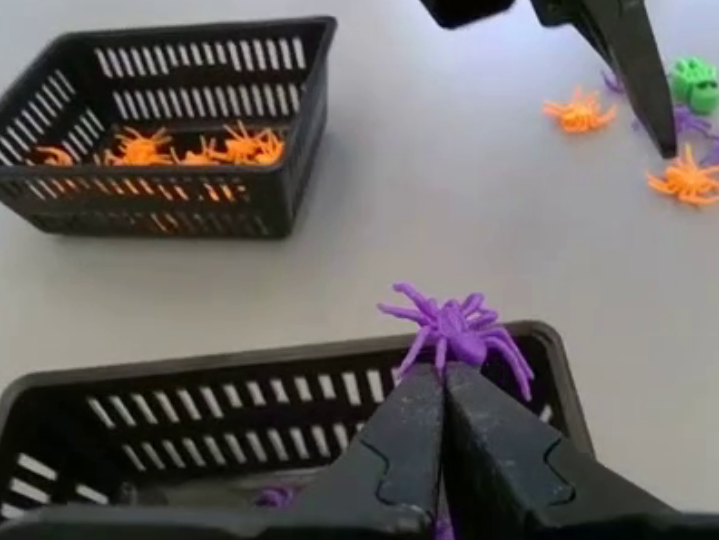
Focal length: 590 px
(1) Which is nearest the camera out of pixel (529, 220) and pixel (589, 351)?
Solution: It looks like pixel (589, 351) is nearer.
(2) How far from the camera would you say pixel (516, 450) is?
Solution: Roughly 70 mm.
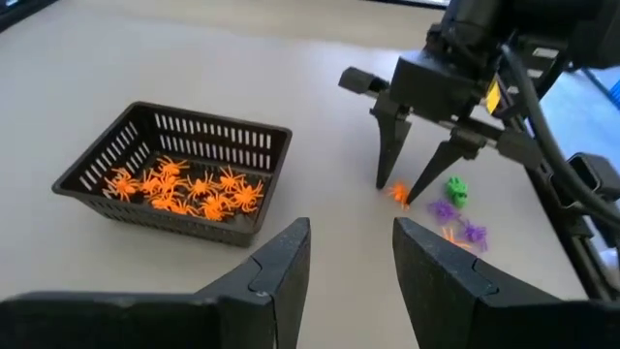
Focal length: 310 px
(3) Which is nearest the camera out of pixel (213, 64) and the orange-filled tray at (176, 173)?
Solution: It looks like the orange-filled tray at (176, 173) is nearer.
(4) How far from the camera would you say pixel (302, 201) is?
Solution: Roughly 298 mm.
